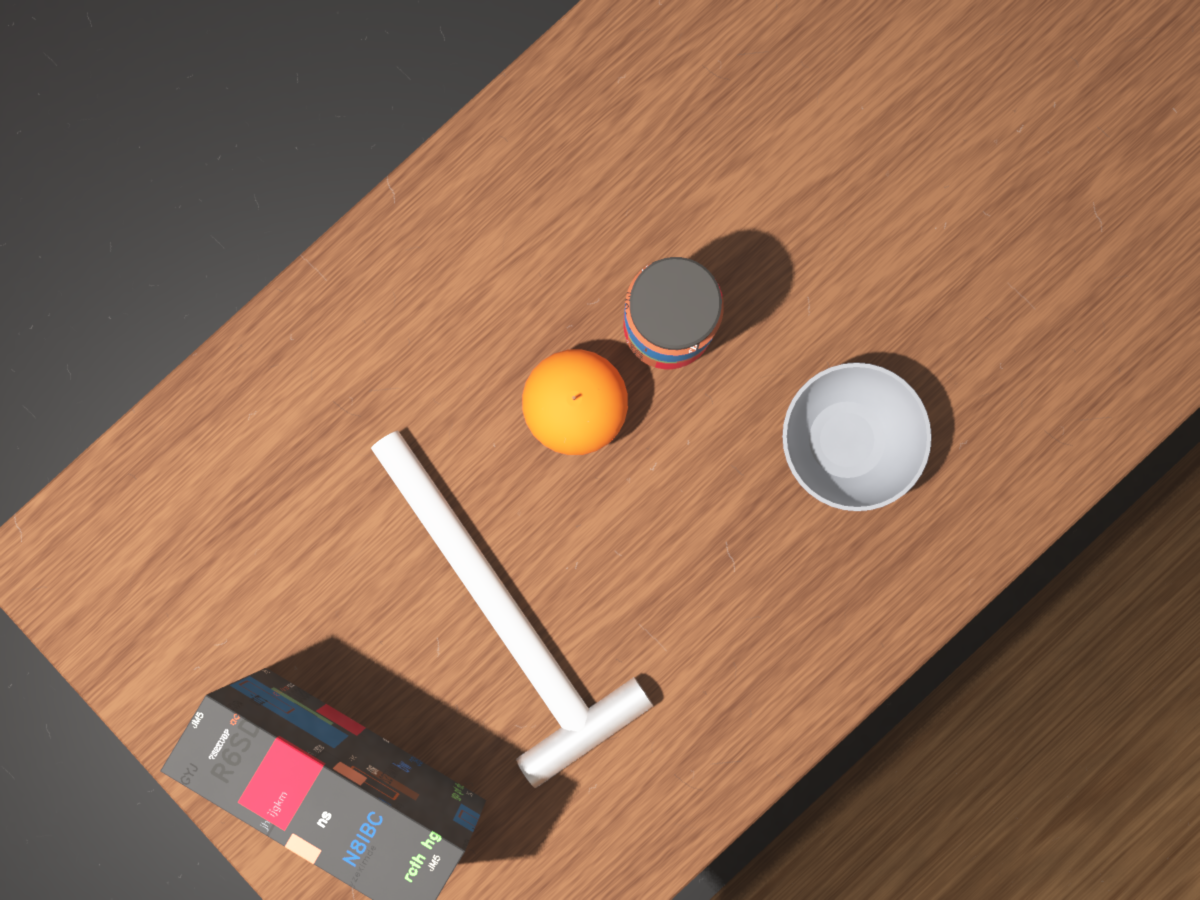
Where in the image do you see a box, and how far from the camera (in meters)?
(326, 788), 0.955 meters

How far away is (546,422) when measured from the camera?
3.510 ft

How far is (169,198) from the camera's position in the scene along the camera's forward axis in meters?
1.990

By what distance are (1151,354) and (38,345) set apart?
1.473 metres

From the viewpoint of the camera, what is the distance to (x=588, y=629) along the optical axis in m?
1.129

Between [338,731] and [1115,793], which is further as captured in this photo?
[1115,793]

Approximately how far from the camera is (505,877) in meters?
1.121

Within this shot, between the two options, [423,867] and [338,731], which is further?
[338,731]

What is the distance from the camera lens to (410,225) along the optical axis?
1144 millimetres

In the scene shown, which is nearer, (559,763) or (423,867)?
(423,867)

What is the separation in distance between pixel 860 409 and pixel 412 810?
0.458 m

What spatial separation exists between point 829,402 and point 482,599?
1.017 feet

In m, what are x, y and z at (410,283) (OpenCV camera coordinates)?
(-0.150, -0.132, 1.142)

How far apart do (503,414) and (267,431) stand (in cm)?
18.6

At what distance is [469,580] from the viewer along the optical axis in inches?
43.60

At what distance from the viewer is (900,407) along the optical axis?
1113mm

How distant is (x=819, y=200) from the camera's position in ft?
3.751

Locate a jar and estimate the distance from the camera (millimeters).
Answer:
[672, 312], 1012 millimeters

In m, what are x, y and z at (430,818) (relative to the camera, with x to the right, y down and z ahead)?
(-0.115, 0.250, 0.981)
